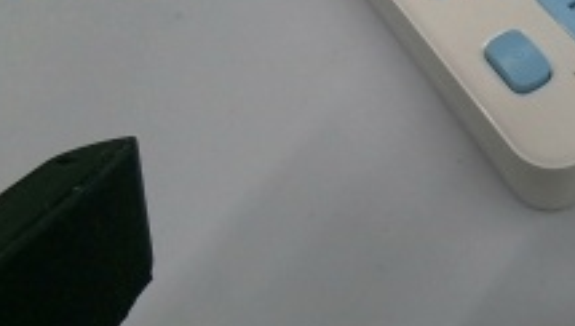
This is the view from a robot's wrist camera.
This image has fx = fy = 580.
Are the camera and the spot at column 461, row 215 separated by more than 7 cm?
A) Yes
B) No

A)

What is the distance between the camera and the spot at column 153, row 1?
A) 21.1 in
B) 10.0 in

B)

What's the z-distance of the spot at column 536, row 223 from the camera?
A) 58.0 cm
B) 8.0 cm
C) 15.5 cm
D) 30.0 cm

C)

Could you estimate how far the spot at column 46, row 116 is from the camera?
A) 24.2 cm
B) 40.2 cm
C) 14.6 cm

A)

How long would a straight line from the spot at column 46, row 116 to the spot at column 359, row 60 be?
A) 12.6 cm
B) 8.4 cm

A)

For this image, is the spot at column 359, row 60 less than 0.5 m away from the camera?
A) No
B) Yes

B)

